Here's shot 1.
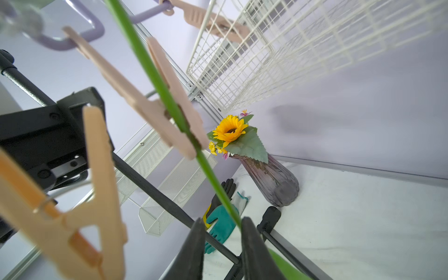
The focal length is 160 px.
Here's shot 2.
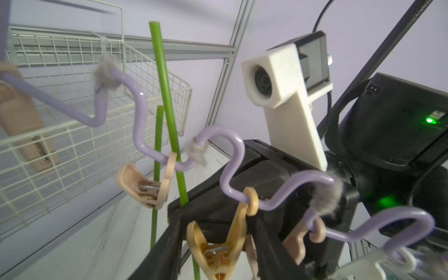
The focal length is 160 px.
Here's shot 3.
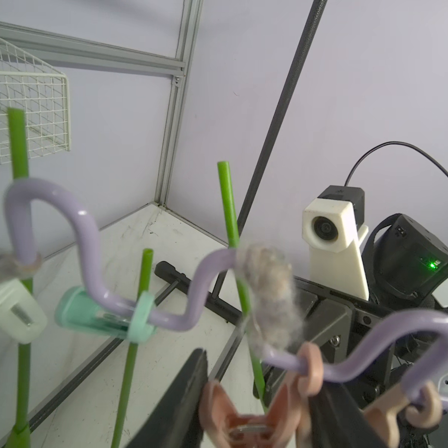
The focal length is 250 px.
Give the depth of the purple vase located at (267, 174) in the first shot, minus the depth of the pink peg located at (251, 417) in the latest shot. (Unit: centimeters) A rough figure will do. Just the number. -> 33
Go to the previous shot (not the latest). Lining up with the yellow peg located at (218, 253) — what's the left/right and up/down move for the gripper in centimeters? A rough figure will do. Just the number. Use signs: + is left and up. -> 0, -1
